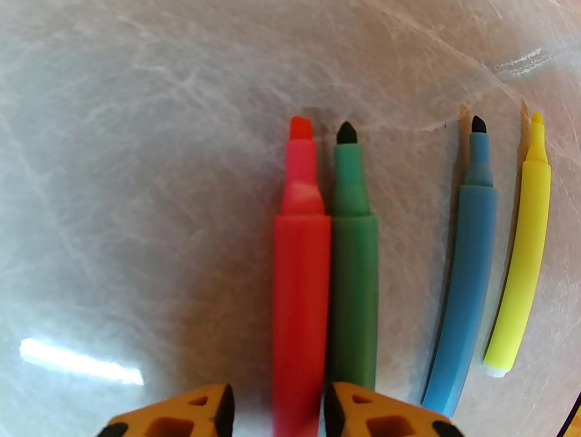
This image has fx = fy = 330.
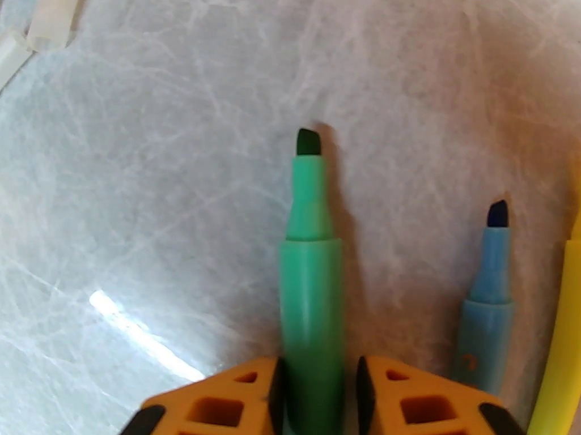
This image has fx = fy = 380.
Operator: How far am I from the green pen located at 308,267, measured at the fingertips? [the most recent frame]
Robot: About 27 mm straight-line.
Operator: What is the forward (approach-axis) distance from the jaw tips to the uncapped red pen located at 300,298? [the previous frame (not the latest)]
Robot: I'd say 5 mm.
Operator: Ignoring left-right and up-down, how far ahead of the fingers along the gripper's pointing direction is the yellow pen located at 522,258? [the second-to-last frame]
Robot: I'd say 31 mm.
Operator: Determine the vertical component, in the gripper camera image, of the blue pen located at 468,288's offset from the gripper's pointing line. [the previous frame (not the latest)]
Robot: Shift 20 mm up to line up.
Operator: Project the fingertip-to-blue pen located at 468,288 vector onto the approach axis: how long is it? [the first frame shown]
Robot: The blue pen located at 468,288: 19 mm.
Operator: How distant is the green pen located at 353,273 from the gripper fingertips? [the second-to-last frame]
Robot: Distance is 41 mm.
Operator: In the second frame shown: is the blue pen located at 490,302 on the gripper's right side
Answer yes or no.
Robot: yes
